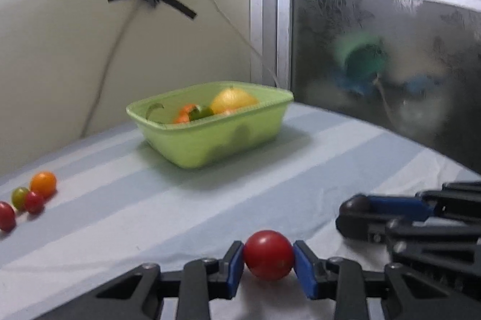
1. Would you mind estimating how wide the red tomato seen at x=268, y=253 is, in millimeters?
Best guess: 29 millimeters.
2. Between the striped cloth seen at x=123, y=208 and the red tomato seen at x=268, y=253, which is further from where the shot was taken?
The striped cloth is further.
